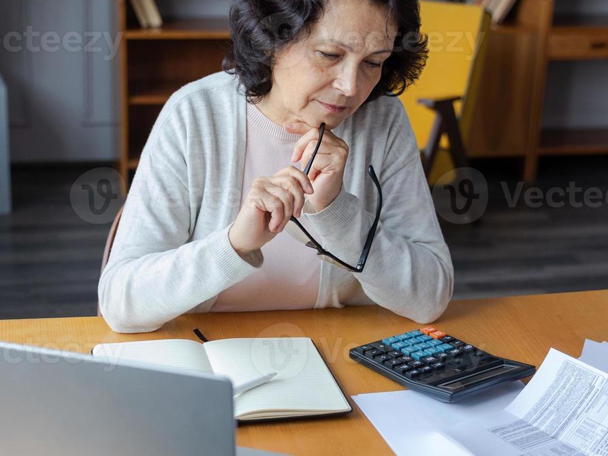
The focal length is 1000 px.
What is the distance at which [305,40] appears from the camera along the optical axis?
146 centimetres

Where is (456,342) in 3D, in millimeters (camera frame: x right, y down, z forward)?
(213, 159, 1396)

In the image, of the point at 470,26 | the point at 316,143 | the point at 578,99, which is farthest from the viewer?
the point at 578,99

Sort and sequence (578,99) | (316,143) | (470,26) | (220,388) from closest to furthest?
(220,388), (316,143), (470,26), (578,99)

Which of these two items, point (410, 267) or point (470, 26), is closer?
point (410, 267)

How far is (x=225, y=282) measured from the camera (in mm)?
1402

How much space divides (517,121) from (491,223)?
0.69 meters

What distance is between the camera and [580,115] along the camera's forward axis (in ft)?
16.1

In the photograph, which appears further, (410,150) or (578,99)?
(578,99)

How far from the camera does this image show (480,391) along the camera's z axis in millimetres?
1287

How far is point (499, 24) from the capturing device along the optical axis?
4.49 m

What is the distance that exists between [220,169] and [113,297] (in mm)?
289

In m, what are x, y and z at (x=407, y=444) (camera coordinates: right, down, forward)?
(0.12, 0.25, 1.18)

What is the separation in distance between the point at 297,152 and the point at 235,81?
22 centimetres

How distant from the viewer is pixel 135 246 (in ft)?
4.97

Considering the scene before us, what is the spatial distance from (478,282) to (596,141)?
161 centimetres

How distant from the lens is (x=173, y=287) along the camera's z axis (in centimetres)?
141

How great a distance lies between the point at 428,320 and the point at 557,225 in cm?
259

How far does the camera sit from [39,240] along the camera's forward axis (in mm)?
3630

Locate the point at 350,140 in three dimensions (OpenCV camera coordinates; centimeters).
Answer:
(8, -14, 165)

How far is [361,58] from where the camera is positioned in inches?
56.7

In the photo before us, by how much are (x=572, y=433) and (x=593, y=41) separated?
348cm

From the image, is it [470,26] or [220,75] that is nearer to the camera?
[220,75]
